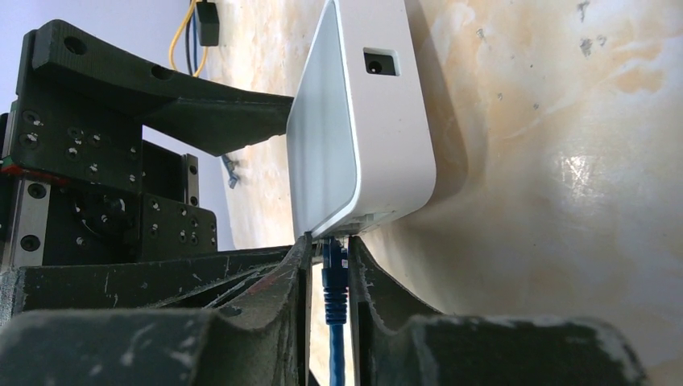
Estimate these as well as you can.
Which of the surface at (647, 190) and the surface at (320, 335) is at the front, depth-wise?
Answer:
Should be the surface at (647, 190).
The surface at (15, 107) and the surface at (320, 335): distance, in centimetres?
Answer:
Roughly 23.1 centimeters in a straight line.
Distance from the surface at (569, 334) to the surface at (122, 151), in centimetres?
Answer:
They're about 17.9 centimeters apart.
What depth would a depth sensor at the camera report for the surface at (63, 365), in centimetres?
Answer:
The surface at (63, 365) sits about 3.1 centimeters away.
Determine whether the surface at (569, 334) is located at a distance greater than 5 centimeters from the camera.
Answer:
no
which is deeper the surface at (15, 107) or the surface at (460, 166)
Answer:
The surface at (15, 107) is more distant.
